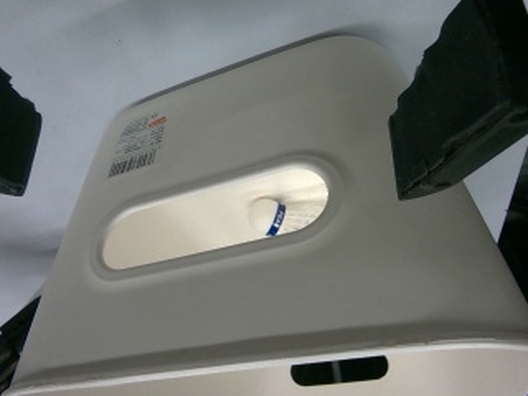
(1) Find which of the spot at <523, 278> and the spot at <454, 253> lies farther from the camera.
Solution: The spot at <523, 278>
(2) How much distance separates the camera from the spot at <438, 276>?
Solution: 0.095 m
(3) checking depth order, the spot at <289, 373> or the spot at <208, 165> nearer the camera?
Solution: The spot at <208, 165>
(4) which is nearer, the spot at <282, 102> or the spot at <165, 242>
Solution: The spot at <282, 102>
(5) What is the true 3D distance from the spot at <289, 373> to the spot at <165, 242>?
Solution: 0.173 m
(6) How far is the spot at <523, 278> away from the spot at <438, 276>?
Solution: 1.427 m
